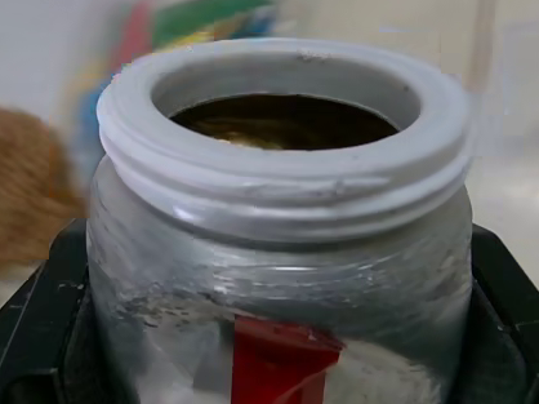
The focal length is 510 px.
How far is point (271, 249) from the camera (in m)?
0.055
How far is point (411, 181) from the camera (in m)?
0.054
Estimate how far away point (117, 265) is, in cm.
6.2
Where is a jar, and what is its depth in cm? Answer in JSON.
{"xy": [281, 289], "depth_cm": 5.5}
